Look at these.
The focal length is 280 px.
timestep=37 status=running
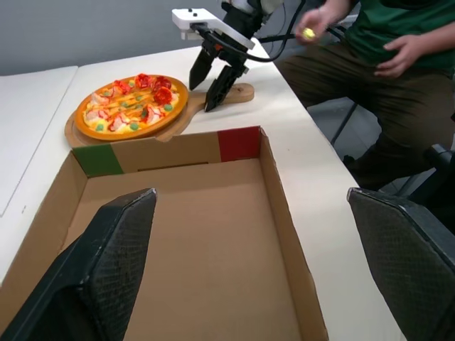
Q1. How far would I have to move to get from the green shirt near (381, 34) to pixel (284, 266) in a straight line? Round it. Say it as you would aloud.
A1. Ninety centimetres.

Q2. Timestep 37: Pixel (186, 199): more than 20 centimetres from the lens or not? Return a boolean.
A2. True

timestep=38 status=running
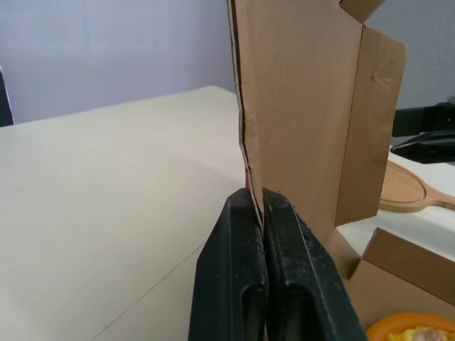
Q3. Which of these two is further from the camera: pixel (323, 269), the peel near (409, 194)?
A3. The peel near (409, 194).

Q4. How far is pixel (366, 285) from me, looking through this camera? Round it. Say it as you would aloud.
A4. Twenty-six centimetres.

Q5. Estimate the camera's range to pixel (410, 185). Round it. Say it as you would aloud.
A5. Forty-six centimetres.

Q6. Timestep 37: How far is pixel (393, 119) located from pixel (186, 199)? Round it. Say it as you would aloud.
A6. Eighty-one centimetres.

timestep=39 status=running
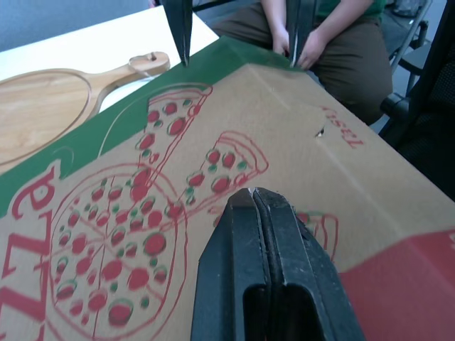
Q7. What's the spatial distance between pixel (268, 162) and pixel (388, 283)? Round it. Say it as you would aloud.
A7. Six centimetres.

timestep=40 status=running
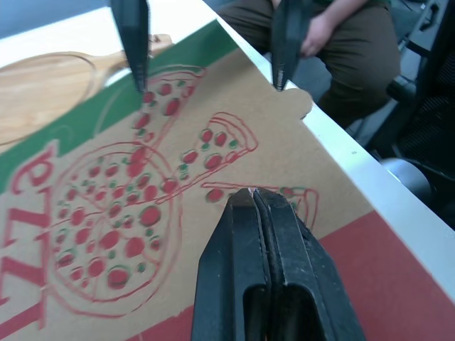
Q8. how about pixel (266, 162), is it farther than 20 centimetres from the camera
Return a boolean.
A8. False

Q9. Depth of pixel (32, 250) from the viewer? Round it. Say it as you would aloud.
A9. Fifteen centimetres.

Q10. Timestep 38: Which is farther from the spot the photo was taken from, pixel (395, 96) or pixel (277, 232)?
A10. Pixel (395, 96).

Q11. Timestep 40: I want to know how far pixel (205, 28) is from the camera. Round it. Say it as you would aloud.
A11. Nineteen centimetres.

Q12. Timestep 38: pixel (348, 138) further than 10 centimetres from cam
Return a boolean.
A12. True

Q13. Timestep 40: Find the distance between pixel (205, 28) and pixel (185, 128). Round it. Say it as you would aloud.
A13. Nine centimetres.

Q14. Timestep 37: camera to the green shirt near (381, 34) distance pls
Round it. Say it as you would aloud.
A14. Eighty-five centimetres.

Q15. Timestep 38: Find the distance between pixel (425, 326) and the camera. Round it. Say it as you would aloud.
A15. Twenty-two centimetres.

